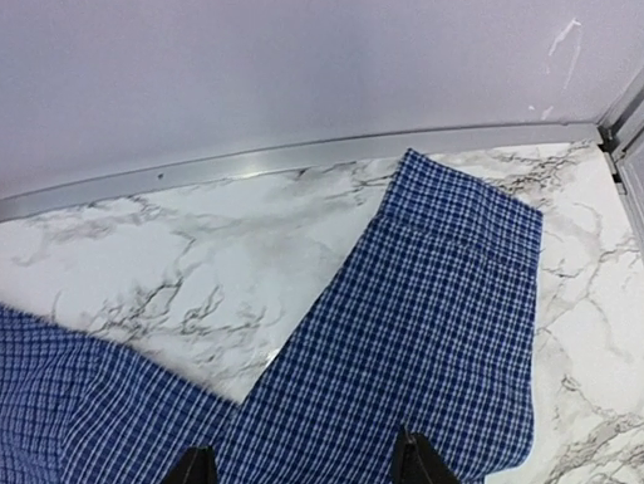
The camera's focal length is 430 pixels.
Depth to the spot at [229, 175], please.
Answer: 11.1 in
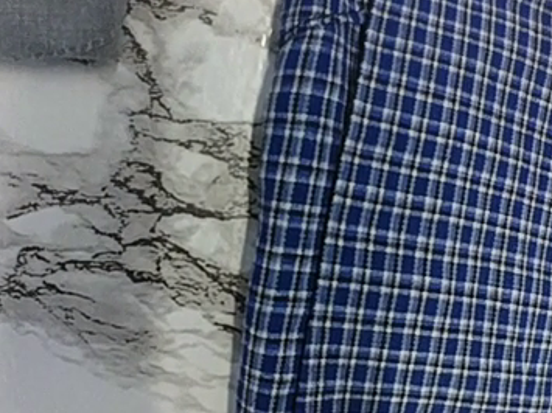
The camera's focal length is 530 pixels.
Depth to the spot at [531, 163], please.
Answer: 5.0 in
